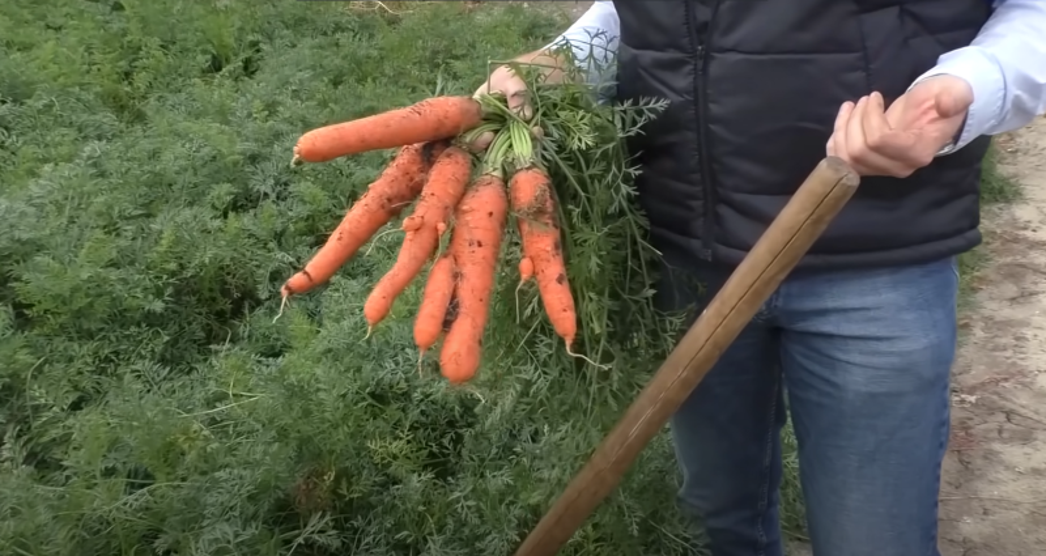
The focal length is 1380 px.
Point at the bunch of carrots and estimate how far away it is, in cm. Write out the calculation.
Location: (438, 213)
Edges: (368, 117), (569, 352)
Size in pixels = sqrt((569 - 368)**2 + (352 - 117)**2) = 309 px
Actual size ~ 26.6 cm
Distance from the camera = focal length * actual size / size in pixels = 1380 * 26.6 / 309 = 118.8 cm
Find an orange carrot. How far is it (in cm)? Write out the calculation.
Location: (473, 274)
Edges: (458, 381), (489, 174)
Size in pixels = sqrt((489 - 458)**2 + (381 - 174)**2) = 209 px
Actual size ~ 17.8 cm
Distance from the camera = focal length * actual size / size in pixels = 1380 * 17.8 / 209 = 117.5 cm
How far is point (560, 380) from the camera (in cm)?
126.9
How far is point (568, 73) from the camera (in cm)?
122.1
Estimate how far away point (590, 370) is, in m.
1.237
